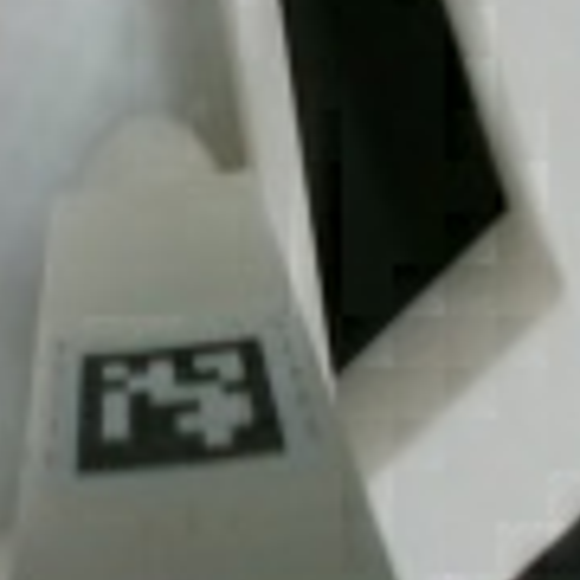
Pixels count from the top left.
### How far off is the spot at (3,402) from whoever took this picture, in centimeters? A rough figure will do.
18 cm

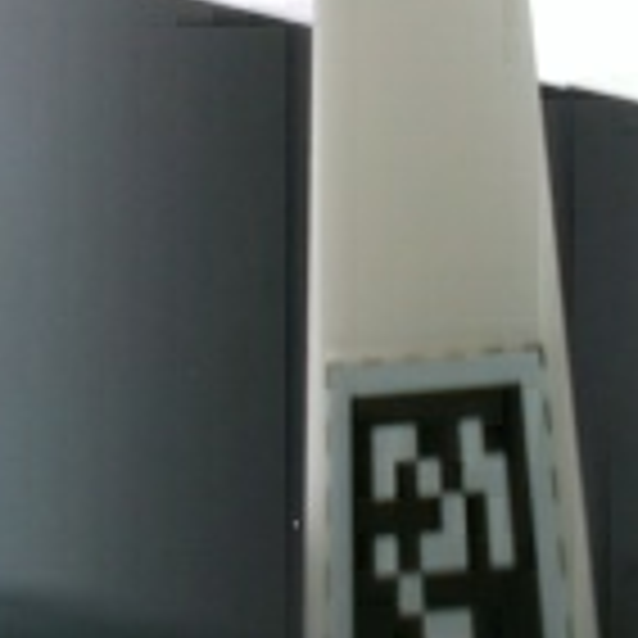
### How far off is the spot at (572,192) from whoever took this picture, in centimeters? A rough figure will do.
21 cm

